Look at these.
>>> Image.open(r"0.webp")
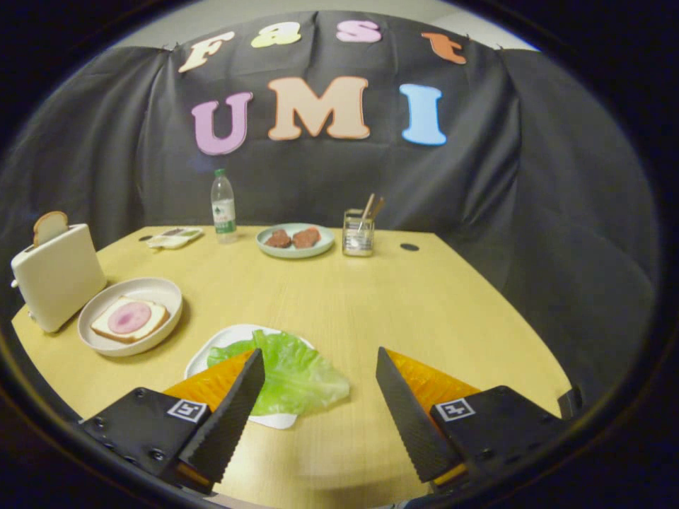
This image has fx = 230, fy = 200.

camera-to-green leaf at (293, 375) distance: 214 mm
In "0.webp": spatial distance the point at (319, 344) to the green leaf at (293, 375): 85 mm
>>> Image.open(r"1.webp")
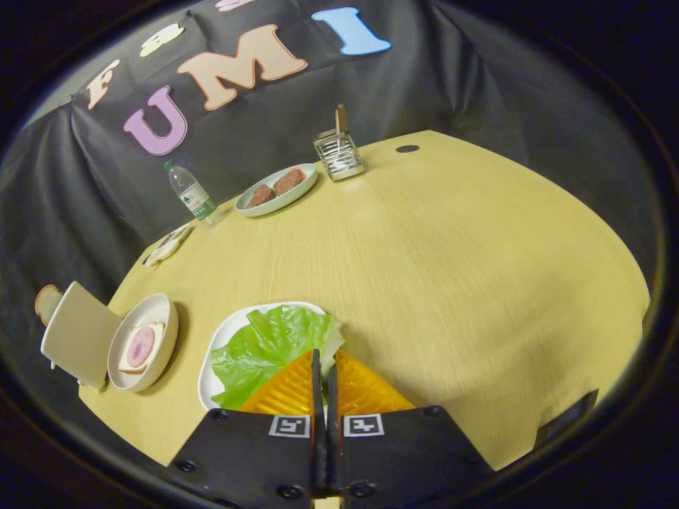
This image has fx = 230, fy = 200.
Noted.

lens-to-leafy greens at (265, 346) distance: 170 mm
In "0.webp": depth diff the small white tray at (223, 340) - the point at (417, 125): -448 mm
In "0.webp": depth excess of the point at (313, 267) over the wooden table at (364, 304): 120 mm
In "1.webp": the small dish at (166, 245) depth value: 565 mm
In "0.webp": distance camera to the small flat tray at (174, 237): 616 mm
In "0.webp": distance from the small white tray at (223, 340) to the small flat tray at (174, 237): 543 mm
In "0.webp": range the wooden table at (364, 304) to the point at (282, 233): 392 mm
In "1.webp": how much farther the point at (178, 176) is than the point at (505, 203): 203 mm
